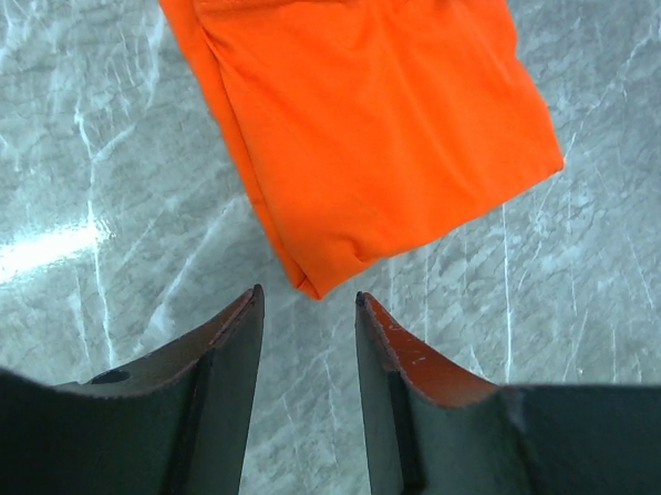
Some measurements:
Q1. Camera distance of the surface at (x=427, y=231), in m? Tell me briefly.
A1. Relative to the camera, the surface at (x=427, y=231) sits at a depth of 0.290 m.

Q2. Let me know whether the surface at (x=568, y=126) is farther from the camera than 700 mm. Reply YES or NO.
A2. NO

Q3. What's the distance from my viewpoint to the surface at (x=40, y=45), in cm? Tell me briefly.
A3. The depth of the surface at (x=40, y=45) is 22.1 cm.

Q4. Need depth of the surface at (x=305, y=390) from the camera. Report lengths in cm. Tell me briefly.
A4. The distance between the lens and the surface at (x=305, y=390) is 27.3 cm.

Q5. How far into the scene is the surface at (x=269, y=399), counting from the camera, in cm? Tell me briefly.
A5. The range from the camera to the surface at (x=269, y=399) is 26.3 cm.

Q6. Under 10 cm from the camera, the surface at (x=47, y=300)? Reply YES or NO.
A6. NO

